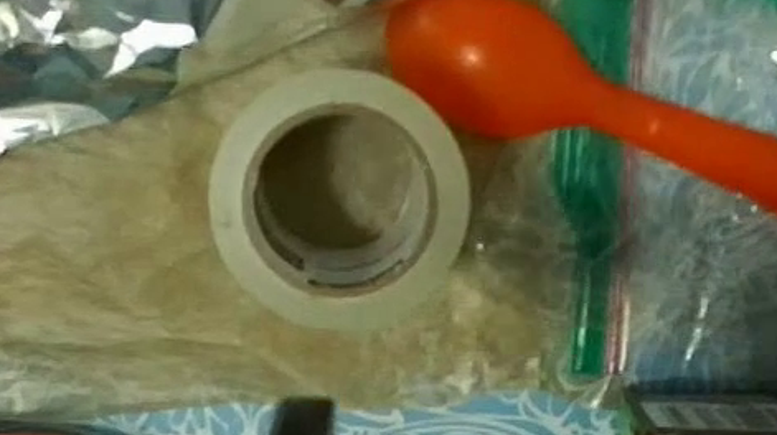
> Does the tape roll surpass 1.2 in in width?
Yes.
